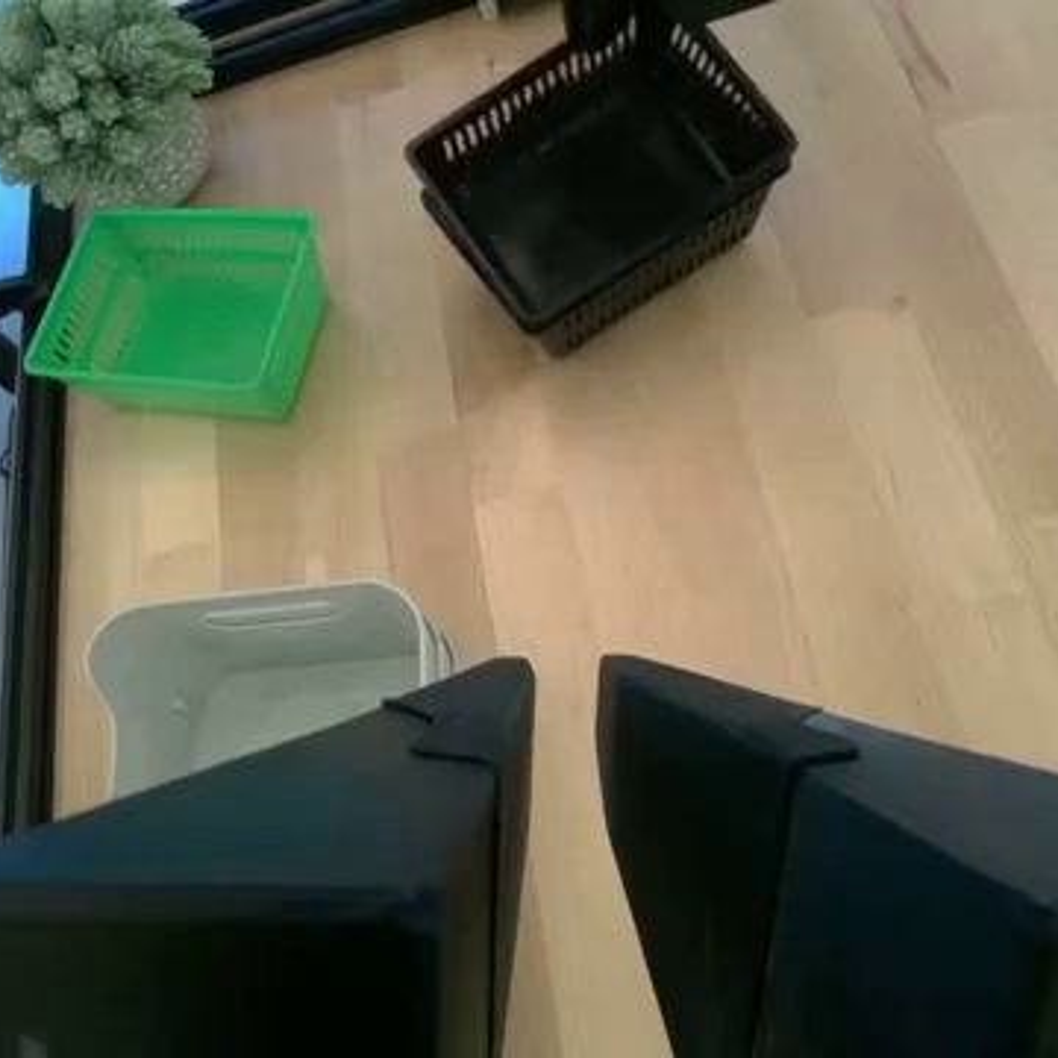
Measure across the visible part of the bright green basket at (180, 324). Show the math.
Physical size ≈ 15.8 cm
Opposite edges: (55, 299), (319, 318)
Size in pixels = √((319 - 55)² + (318 - 299)²) = 265 px
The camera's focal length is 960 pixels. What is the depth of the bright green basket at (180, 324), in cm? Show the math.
Distance = focal length × physical size / size in pixels = 960 × 15.8 / 265 = 57.2 cm
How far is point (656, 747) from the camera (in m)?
0.085
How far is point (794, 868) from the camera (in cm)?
6.4
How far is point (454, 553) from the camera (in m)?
0.500
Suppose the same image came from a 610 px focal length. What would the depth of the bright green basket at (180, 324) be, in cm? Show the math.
Distance = focal length × physical size / size in pixels = 610 × 15.8 / 265 = 36.4 cm
